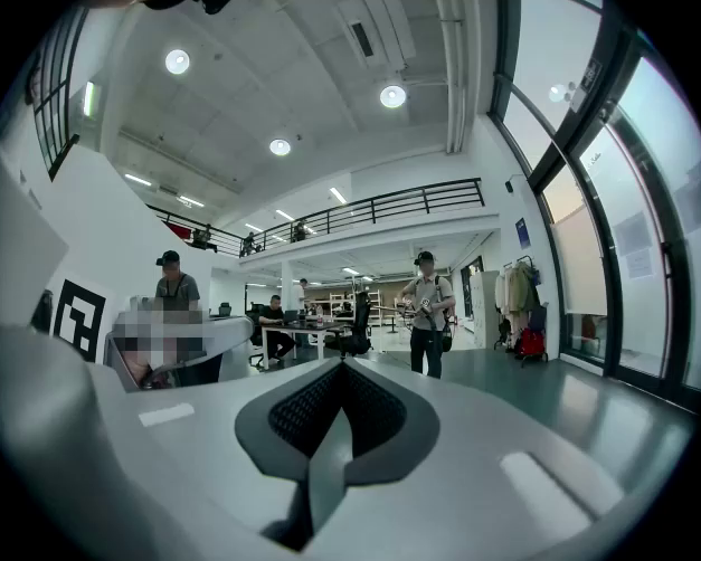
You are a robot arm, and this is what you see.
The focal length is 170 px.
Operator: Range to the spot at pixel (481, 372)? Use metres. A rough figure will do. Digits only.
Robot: 1.78
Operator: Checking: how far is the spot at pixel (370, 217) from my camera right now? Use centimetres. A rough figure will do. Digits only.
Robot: 385
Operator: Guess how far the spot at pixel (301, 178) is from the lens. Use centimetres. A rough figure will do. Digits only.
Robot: 458
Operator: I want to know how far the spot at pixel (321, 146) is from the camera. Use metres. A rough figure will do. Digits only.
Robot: 4.29
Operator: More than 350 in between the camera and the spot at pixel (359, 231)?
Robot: nope
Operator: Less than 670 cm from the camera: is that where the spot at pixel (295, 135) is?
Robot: yep
